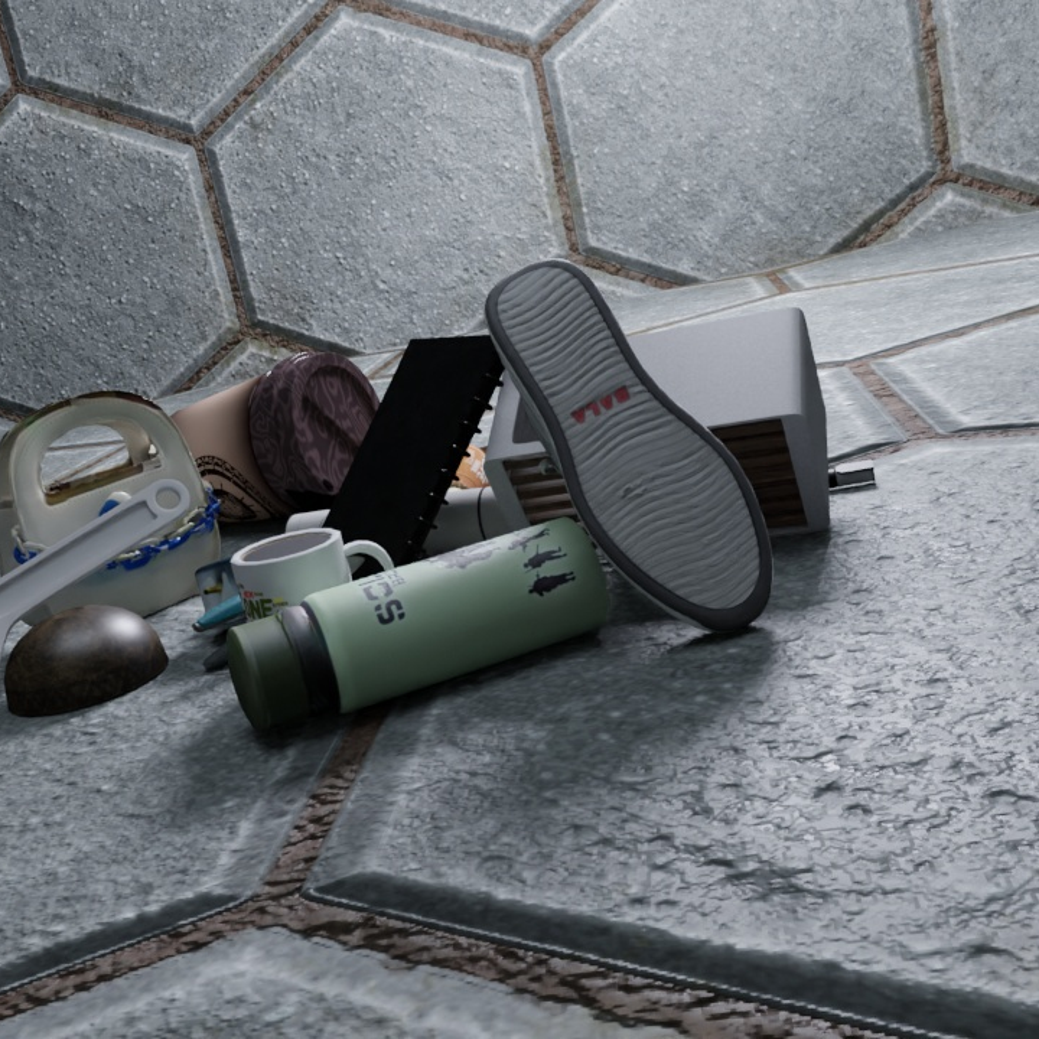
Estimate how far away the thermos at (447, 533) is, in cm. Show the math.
Edges: (285, 530), (494, 496)
Physical size across the line of sight ≈ 18.1 cm
Size in pixels = √((494 - 285)² + (530 - 496)²) = 212 px
Focal length ≈ 1320 px
Depth = focal length × physical size / size in pixels = 1320 × 18.1 / 212 = 112.7 cm
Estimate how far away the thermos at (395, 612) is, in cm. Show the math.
Edges: (234, 685), (602, 564)
Physical size across the line of sight ≈ 23.9 cm
Size in pixels = √((602 - 234)² + (685 - 564)²) = 387 px
Depth = focal length × physical size / size in pixels = 1320 × 23.9 / 387 = 81.5 cm
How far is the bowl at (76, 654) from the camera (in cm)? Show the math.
Edges: (3, 683), (160, 637)
Physical size across the line of sight ≈ 12.1 cm
Size in pixels = √((160 - 3)² + (683 - 637)²) = 164 px
Depth = focal length × physical size / size in pixels = 1320 × 12.1 / 164 = 97.4 cm
